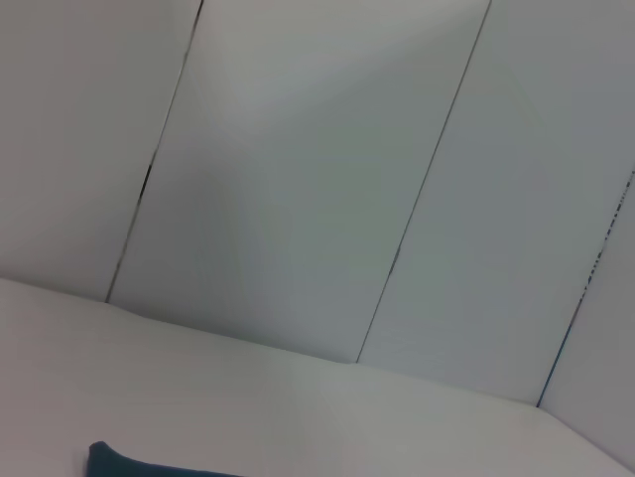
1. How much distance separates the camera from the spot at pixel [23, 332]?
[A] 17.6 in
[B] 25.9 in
[B]
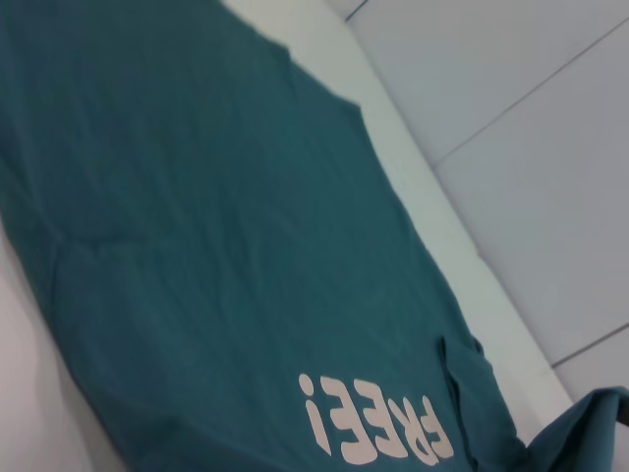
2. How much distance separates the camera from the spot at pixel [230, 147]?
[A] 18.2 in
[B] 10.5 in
[A]
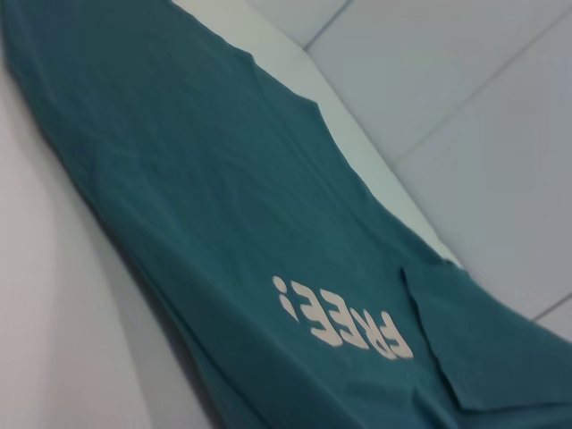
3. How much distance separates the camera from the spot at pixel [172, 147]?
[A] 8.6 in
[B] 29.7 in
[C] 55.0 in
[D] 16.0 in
[D]
